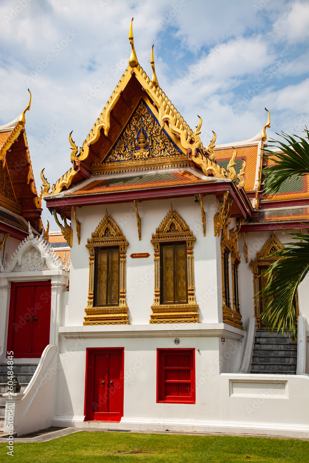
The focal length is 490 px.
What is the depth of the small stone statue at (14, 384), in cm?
996.9
